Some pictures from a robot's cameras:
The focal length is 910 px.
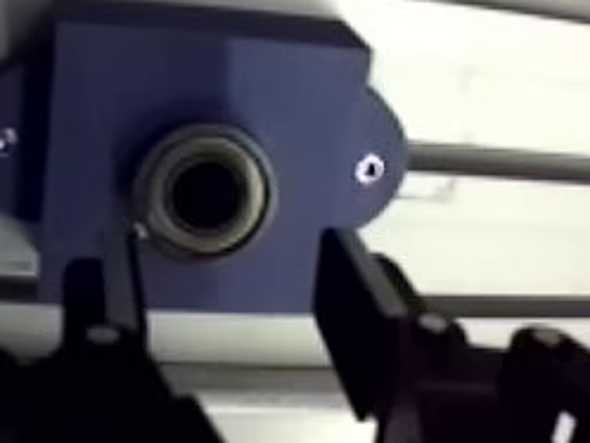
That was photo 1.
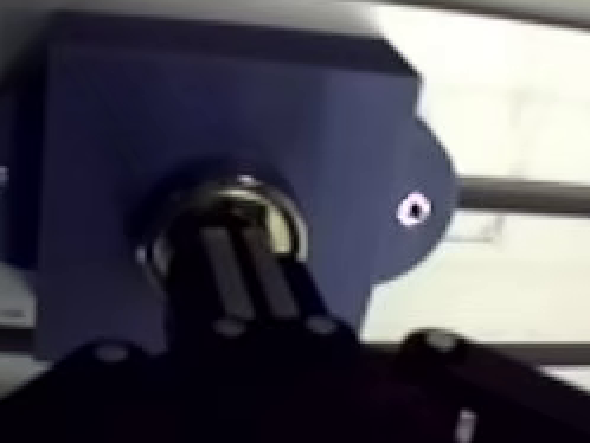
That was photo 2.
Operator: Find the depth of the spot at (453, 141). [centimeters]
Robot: 21.9
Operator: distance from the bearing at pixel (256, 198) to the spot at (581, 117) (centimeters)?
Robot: 9.5
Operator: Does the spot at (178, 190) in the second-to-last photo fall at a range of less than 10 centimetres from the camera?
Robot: no
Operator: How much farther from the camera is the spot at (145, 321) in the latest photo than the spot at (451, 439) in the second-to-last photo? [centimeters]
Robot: 8.5
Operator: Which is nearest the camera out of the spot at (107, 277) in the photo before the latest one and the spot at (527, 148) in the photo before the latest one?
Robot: spot at (107, 277) in the photo before the latest one
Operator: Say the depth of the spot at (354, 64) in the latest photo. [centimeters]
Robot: 18.2
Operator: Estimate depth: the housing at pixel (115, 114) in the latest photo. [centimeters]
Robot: 17.2
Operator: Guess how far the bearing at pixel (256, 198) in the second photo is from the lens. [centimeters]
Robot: 18.0
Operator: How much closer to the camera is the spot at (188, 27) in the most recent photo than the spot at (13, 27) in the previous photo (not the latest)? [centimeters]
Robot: 3.0
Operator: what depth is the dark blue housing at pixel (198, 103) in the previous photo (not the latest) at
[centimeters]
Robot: 20.9
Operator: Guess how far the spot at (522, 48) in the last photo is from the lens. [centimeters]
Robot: 21.2
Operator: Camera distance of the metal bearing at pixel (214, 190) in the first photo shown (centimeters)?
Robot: 21.5
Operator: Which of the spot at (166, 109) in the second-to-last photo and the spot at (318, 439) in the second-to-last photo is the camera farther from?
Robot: spot at (318, 439) in the second-to-last photo
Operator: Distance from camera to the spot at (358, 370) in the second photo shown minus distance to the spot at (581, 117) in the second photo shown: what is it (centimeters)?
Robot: -9.6
